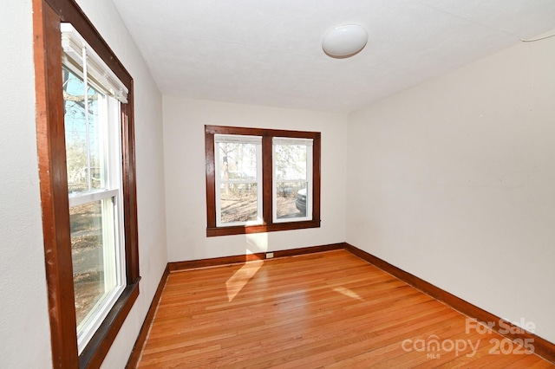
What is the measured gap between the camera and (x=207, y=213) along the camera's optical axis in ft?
10.3

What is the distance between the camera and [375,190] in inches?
126

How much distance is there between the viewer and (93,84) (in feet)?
3.88

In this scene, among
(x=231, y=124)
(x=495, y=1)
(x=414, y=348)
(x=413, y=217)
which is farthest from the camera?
(x=231, y=124)

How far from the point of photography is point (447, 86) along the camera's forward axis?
224 cm

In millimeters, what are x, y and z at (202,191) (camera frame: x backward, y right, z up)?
(-3131, -1090, -107)

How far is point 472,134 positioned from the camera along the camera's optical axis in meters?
2.04

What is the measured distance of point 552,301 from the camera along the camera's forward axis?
62.1 inches

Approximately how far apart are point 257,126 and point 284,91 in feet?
2.44

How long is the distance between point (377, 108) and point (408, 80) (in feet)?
2.37

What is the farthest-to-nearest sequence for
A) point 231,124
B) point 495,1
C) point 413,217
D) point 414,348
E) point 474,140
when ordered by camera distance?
point 231,124 > point 413,217 > point 474,140 > point 414,348 > point 495,1

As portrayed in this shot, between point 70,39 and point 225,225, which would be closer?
point 70,39

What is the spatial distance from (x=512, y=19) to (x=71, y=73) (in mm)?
2688

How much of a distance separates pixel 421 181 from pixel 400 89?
1.17 m

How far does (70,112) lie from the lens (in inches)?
39.8

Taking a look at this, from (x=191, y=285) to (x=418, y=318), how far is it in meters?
2.48

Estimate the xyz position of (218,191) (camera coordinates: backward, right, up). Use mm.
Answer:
(-3236, -892, -111)

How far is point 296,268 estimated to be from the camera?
3.13 metres

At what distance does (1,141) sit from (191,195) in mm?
2527

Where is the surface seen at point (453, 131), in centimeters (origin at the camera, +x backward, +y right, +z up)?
(-218, 179, 54)

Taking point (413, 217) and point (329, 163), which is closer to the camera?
point (413, 217)

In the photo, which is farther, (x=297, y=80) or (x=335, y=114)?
(x=335, y=114)

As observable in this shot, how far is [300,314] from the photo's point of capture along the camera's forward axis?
2.10 meters
